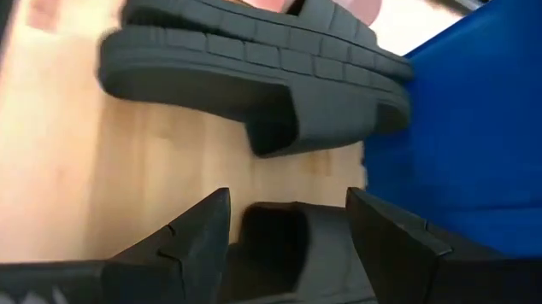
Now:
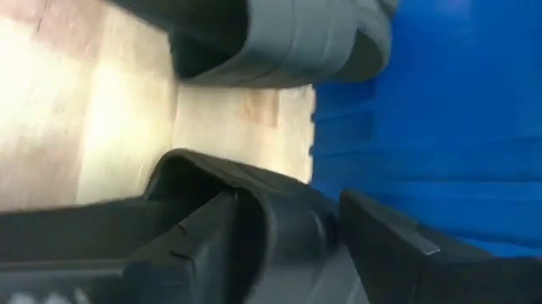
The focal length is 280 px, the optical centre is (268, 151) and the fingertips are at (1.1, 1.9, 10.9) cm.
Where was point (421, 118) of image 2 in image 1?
[450, 156]
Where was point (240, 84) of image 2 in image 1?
[300, 153]
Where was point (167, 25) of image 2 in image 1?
[244, 120]
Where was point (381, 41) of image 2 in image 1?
[399, 105]
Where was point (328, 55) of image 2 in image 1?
[360, 128]
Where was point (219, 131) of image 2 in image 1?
[287, 185]
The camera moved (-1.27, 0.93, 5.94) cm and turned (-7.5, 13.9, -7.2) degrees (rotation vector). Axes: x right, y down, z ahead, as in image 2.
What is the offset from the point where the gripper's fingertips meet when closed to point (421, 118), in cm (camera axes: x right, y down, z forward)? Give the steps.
Same point in image 1: (450, 156)
Lens distortion: small
With the camera's turn undone = (450, 156) rotated by (7.5, -13.9, 7.2) degrees = (366, 137)
Disparity in x = 366 - 421 = -55 px
Pixels from centre = 366 - 268 = 98 px
Depth = (focal length · move right - pixels from centre · move ahead) / disparity = (280 · (-1.27) - 98 · 5.94) / (-55) = (-355.6 - 582.12) / (-55) = -937.72 / (-55) = 17.0 cm
Right of the camera = (x - centre x) · depth / focal length = (421 - 268) · 17.0 / 280 = 9.3 cm
Down from the camera = (y - centre y) · depth / focal length = (118 - 151) · 17.0 / 280 = -2.0 cm
Offset = (right, down, depth) - fingertips = (9.3, -2.0, 17.0) - (1.1, 1.9, 10.9) = (8.2, -3.9, 6.1) cm
Would closing now pinch that exact spot? no
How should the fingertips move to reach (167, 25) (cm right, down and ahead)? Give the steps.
Same point in image 1: (244, 120)
Lens distortion: small
With the camera's turn undone = (244, 120) rotated by (7.5, -13.9, 7.2) degrees = (178, 72)
Disparity in y = 72 - 25 = 47 px
Pixels from centre = 72 - 151 = -79 px
Depth = (focal length · move down - pixels from centre · move ahead) / disparity = (280 · 0.93 - (-79) · 5.94) / 47 = (260.4 - (-469.26)) / 47 = 729.66 / 47 = 15.5 cm
Right of the camera ≈ -5.7 cm
Down from the camera ≈ -7.1 cm
Offset = (right, down, depth) - fingertips = (-5.7, -7.1, 15.5) - (1.1, 1.9, 10.9) = (-6.8, -9.0, 4.6) cm
Would closing now pinch that exact spot? no
